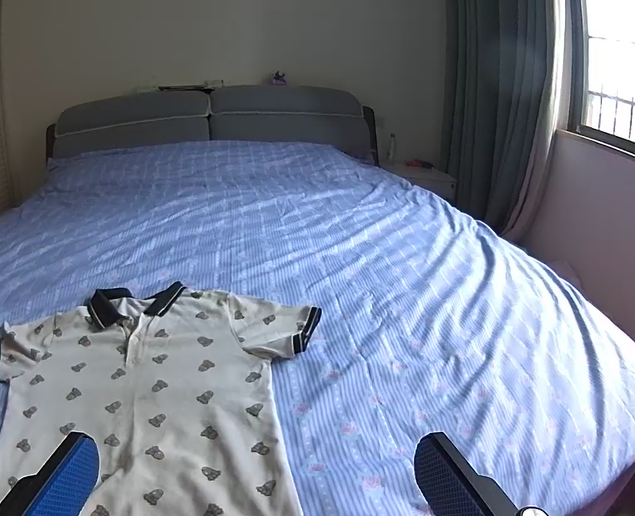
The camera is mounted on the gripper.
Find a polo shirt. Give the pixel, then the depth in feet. (158, 421), 1.3 feet
